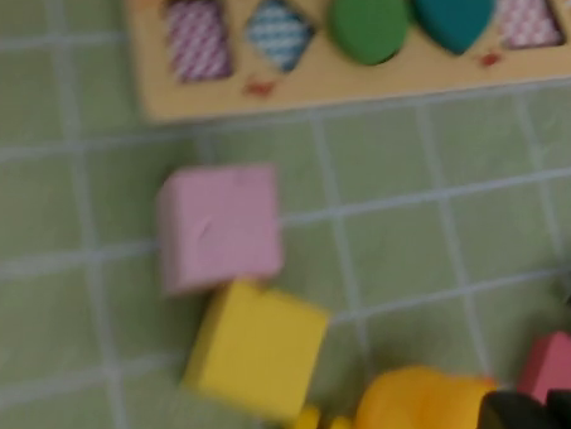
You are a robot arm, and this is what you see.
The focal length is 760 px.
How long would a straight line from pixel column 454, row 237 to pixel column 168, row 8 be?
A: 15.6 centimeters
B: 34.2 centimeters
A
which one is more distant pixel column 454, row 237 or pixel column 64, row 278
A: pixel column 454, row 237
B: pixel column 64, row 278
A
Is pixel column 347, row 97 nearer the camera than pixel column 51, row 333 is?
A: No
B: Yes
A
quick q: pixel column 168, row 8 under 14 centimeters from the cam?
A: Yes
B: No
B
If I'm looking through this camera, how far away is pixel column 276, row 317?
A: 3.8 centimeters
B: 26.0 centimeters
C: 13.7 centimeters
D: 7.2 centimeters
B
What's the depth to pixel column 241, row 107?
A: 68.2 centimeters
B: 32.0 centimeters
B
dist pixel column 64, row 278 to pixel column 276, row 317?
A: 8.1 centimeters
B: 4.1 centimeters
A
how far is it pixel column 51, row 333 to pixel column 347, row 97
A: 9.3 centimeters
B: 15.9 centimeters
B
